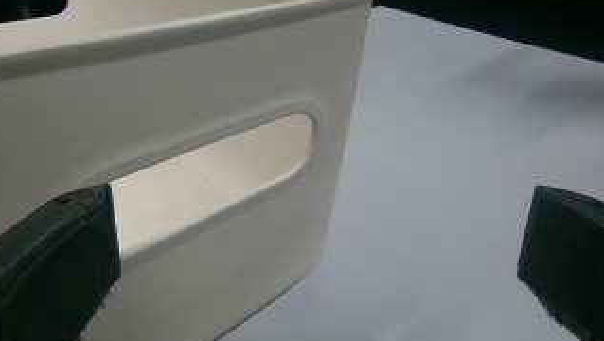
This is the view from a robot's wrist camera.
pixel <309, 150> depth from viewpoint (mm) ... 170
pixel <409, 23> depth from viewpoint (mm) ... 641
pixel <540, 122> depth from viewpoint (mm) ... 397
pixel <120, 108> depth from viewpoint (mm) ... 103
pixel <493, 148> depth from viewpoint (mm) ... 351
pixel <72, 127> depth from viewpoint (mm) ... 96
